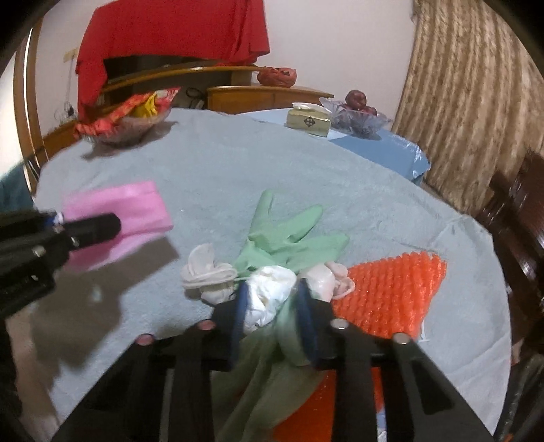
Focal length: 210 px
1. Find which of the surface at (x=115, y=132) and the surface at (x=284, y=215) lies farther from the camera.
The surface at (x=115, y=132).
2. Find which of the surface at (x=358, y=159) and the surface at (x=168, y=85) lies farther from the camera.
The surface at (x=168, y=85).
3. Find which of the surface at (x=176, y=99) and the surface at (x=257, y=169) lies farther from the camera.
The surface at (x=176, y=99).
4. How far is the surface at (x=115, y=132) away from the surface at (x=257, y=169)? No need to be exact.
35 cm.
5. What's the z-distance of the surface at (x=414, y=108) from the camera? No need to be exact.
156 cm.
6. Not the pixel distance, the real one: how far is the surface at (x=176, y=99) from the surface at (x=284, y=215)? No need to be exact.
148 cm.
